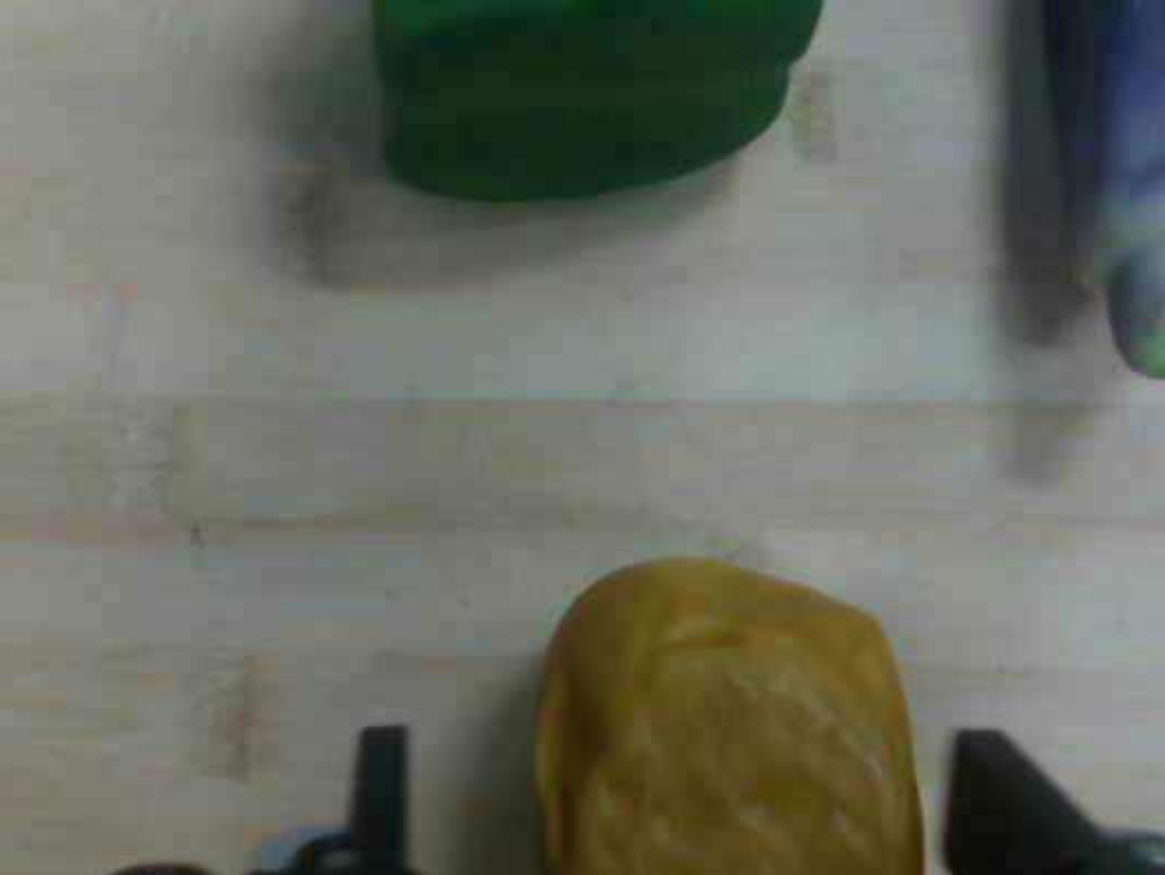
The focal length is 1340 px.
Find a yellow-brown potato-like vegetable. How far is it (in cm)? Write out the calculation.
Position in the image: (729, 778)
Endpoints: (534, 773), (913, 768)
Size in the image = sqrt((913 - 534)^2 + (773 - 768)^2) = 379 px
True size: about 5.2 cm
Depth = focal length * true size / size in the image = 1340 * 5.2 / 379 = 18.4 cm
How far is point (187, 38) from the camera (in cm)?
26.9
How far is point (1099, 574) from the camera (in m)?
0.236
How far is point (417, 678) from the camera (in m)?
0.238
